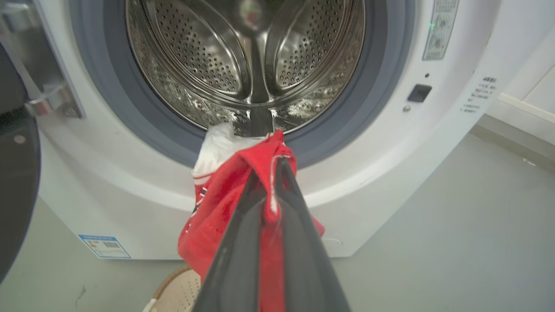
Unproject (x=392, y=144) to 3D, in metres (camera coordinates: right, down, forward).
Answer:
(0.172, -0.009, 0.316)

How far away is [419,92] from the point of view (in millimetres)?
263

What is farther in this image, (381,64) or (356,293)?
(356,293)

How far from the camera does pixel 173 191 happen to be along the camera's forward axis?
1.146 feet

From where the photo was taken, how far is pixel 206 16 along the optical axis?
0.515 metres

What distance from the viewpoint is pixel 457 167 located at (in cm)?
96.3

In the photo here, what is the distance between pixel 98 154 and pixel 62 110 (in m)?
0.073

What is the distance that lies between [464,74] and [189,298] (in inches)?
22.58

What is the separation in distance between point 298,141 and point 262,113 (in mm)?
325

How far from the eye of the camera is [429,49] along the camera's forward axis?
0.229m

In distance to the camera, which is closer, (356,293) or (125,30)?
(125,30)

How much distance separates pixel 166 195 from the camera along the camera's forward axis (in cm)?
34.4

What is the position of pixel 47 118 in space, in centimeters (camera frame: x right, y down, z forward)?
(-26.2, -3.7, 23.4)

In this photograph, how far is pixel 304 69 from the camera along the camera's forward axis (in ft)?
2.087

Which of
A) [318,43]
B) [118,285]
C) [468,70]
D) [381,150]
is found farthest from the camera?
[318,43]

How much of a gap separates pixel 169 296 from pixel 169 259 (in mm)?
126

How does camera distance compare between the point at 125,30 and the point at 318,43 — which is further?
the point at 318,43

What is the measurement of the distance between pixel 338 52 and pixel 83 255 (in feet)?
2.691

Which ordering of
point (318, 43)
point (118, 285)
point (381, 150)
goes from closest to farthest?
1. point (381, 150)
2. point (118, 285)
3. point (318, 43)

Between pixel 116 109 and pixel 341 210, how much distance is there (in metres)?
0.375

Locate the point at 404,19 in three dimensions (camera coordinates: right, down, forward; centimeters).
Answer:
(12.6, -12.9, 20.4)

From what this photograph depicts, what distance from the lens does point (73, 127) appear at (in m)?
0.258

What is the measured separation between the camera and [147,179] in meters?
0.328
